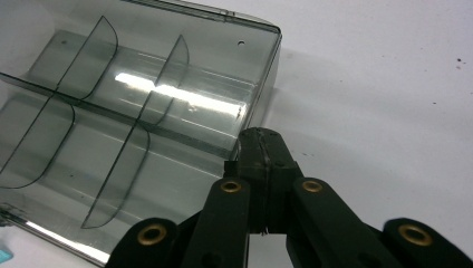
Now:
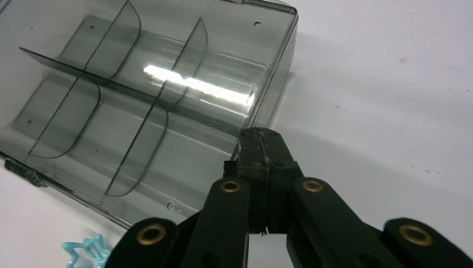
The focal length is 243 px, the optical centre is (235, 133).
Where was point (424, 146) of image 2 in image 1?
[303, 132]
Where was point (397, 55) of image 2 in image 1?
[286, 52]
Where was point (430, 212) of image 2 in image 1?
hidden
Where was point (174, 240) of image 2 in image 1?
on the gripper
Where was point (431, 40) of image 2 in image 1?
[314, 39]
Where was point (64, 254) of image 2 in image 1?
out of view
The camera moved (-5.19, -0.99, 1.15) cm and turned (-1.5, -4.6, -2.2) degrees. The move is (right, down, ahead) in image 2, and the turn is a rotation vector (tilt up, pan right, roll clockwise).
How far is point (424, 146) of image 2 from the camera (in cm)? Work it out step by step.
Match in image 1: (303, 132)
Lens distortion: small
With the camera's turn undone = (303, 132) rotated by (1.5, 4.6, 2.2) degrees = (325, 129)
Shift in x = 325 - 424 = -99 px
Pixels from centre = 325 - 235 = 90 px
Depth = (focal length · move right - pixels from centre · move ahead) / shift = (243 · (-5.19) - 90 · 1.15) / (-99) = (-1261.17 - 103.5) / (-99) = -1364.67 / (-99) = 13.8 cm
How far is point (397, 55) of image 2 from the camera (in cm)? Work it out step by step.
Match in image 1: (286, 52)
Lens distortion: small
With the camera's turn undone = (286, 52) rotated by (1.5, 4.6, 2.2) degrees = (311, 46)
Shift in x = 311 - 397 = -86 px
Pixels from centre = 311 - 235 = 76 px
Depth = (focal length · move right - pixels from centre · move ahead) / shift = (243 · (-5.19) - 76 · 1.15) / (-86) = (-1261.17 - 87.4) / (-86) = -1348.57 / (-86) = 15.7 cm
